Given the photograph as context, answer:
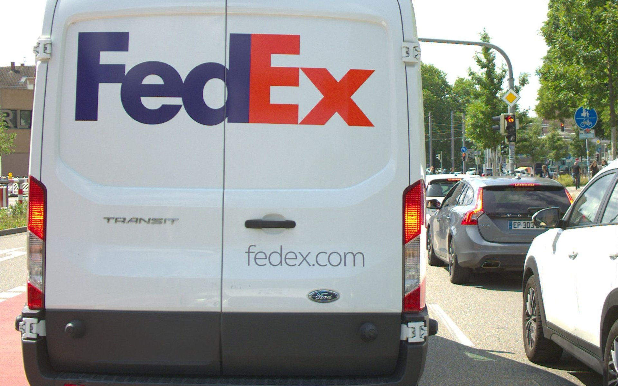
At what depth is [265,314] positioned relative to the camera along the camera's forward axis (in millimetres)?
5126

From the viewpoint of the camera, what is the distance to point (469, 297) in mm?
13423

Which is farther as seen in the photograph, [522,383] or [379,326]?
[522,383]

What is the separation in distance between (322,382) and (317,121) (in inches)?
47.7

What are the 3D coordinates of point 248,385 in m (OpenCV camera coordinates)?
(-0.27, 0.90, 5.12)

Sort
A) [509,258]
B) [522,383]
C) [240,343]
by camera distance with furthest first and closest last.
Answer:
[509,258]
[522,383]
[240,343]

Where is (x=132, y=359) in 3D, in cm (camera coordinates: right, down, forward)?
(-81, 78, 508)

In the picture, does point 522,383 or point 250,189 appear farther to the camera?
point 522,383

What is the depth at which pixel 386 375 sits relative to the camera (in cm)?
519

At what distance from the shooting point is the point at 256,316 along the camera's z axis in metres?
5.08

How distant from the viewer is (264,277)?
16.9 feet

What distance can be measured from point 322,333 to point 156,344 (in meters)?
0.78

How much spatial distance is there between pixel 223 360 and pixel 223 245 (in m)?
0.53

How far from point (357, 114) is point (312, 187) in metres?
0.41

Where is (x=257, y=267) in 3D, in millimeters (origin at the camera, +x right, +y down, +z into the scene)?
(-231, 359, 5116)

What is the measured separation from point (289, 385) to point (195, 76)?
1.51 metres

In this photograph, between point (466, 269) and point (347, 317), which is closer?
point (347, 317)

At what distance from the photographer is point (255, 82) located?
5.21 meters

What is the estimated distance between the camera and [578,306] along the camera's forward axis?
769 centimetres

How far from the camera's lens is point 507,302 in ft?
42.9

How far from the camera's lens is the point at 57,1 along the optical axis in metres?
5.28

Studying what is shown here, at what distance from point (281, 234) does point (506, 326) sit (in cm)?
641

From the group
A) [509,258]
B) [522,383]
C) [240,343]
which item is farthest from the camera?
[509,258]
